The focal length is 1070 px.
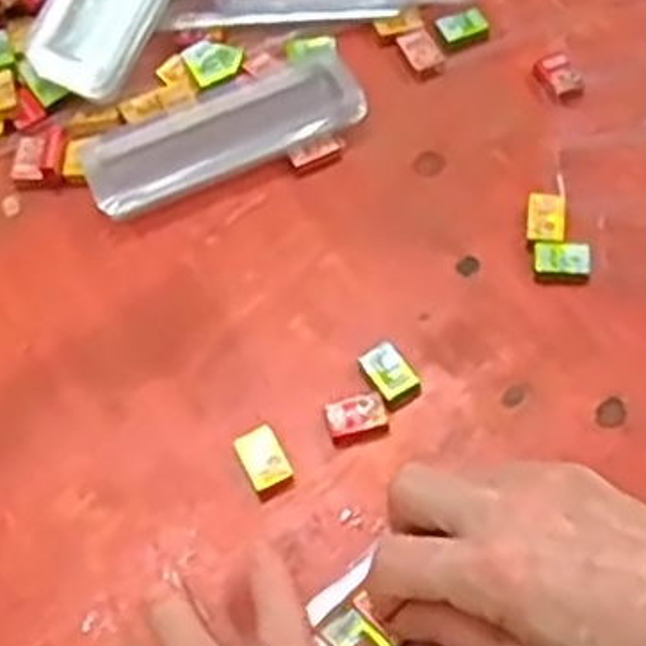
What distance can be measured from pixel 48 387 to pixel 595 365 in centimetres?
24.2

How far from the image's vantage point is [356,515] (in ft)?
1.439

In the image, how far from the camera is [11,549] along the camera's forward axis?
44.1cm

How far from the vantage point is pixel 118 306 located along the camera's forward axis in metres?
0.497

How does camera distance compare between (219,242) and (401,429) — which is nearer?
(401,429)

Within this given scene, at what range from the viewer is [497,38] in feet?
1.820

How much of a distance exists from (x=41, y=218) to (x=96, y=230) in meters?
0.030

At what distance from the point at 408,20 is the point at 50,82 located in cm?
18.9

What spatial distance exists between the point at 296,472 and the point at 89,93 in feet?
0.753

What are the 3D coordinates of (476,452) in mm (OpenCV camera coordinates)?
(65, 55, 449)

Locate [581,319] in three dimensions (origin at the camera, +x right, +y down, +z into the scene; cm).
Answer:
(11.5, -0.2, 47.4)

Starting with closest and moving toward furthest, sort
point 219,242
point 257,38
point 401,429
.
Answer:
point 401,429 → point 219,242 → point 257,38

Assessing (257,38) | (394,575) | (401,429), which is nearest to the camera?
(394,575)

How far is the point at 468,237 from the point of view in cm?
50.2

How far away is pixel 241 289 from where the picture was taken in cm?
49.6

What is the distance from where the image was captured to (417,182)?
1.708ft

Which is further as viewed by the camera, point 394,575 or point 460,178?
point 460,178

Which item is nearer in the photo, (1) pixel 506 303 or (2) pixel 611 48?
(1) pixel 506 303

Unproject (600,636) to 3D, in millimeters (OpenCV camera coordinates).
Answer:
(91, 103, 349)

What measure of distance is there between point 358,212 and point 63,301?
0.480ft

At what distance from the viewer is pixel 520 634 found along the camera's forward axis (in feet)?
1.153

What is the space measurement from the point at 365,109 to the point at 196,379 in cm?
16.2

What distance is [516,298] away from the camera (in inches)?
18.99
